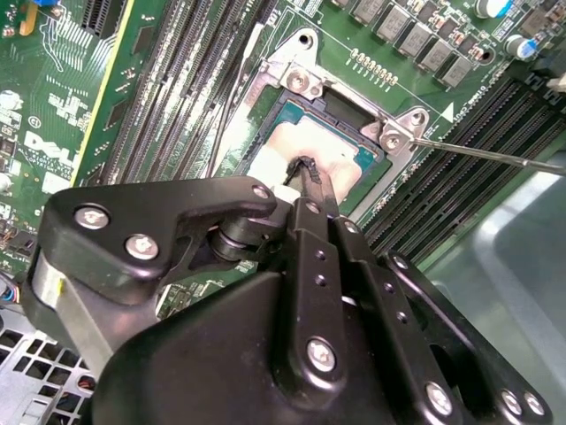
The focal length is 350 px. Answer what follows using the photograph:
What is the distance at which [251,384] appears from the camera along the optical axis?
60 millimetres

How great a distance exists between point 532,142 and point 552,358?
86 millimetres

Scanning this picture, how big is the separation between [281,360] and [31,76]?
15.1 cm

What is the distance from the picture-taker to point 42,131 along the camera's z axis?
0.153 meters

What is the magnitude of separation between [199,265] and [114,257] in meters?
0.043

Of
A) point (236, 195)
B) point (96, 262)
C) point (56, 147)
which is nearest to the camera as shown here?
point (96, 262)

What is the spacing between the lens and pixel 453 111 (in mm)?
145

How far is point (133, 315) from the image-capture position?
2.72 inches

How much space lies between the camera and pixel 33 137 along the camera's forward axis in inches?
6.09

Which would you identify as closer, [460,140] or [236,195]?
[236,195]

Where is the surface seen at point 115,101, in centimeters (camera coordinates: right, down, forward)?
(-5.9, -3.8, 12.4)

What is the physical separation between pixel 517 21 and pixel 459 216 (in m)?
0.083

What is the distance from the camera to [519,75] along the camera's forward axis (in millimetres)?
130

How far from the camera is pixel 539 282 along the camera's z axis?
139mm

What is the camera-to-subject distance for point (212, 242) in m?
0.114

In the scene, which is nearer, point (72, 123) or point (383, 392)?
point (383, 392)

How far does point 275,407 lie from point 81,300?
4.1 centimetres

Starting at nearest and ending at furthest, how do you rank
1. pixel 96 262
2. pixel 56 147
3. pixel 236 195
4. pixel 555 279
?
1. pixel 96 262
2. pixel 236 195
3. pixel 555 279
4. pixel 56 147

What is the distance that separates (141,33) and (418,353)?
0.123 meters

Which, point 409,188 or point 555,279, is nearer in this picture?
point 555,279

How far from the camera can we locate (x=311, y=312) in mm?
73

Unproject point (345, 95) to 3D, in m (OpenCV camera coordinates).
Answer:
(0.025, -0.046, 0.140)

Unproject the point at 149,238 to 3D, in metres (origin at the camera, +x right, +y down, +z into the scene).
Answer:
(-0.028, 0.006, 0.075)
